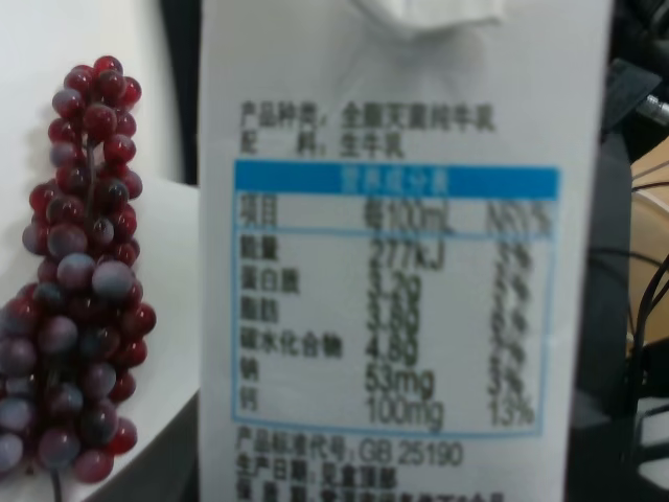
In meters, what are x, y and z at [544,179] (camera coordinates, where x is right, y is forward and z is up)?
(0.022, 0.069, 0.008)

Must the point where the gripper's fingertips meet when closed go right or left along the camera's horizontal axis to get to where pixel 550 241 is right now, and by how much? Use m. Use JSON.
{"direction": "right", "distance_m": 0.019}

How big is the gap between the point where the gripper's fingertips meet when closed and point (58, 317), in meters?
0.23

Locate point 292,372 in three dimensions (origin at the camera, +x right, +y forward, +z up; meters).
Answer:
(-0.005, 0.072, -0.014)

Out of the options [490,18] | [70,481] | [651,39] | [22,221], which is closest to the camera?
[490,18]

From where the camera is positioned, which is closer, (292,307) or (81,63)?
(292,307)

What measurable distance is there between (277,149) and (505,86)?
0.083 feet

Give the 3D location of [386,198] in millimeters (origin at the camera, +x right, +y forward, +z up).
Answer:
(5, 70, 6)

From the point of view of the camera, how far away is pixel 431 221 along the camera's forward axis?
70 millimetres

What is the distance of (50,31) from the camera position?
16.47 inches

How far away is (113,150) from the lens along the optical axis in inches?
14.88

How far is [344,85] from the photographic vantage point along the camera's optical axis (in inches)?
2.76

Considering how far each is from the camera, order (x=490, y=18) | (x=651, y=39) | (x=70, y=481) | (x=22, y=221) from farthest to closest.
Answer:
(x=651, y=39)
(x=22, y=221)
(x=70, y=481)
(x=490, y=18)

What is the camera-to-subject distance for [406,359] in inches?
2.83

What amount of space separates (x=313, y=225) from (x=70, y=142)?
0.33 metres

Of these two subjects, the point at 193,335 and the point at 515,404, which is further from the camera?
the point at 193,335

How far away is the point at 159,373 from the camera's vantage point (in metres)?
0.36

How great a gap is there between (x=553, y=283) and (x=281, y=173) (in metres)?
0.03

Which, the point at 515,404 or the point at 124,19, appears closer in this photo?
the point at 515,404

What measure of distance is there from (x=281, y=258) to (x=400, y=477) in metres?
0.03

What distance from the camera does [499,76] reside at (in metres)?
0.07

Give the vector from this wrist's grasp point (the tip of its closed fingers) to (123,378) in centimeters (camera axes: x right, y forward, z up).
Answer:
(-11.3, 21.0, -3.7)

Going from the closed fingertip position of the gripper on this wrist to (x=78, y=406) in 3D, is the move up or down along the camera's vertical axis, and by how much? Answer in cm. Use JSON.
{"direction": "down", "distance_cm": 4.5}

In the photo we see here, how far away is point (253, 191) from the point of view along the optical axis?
0.235ft

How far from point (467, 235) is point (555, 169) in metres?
0.01

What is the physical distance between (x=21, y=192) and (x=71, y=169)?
0.05m

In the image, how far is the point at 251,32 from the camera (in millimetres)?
70
